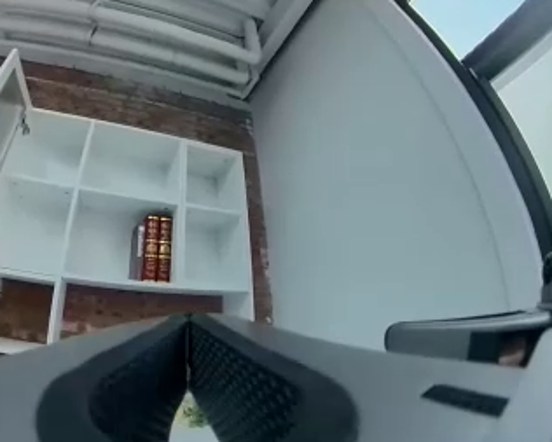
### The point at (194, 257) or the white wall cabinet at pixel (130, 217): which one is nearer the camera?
the white wall cabinet at pixel (130, 217)

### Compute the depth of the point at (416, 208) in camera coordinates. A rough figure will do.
approximately 97 centimetres

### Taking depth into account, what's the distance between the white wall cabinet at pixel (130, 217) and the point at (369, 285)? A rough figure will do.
approximately 102 centimetres

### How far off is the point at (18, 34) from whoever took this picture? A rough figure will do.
approximately 79 centimetres

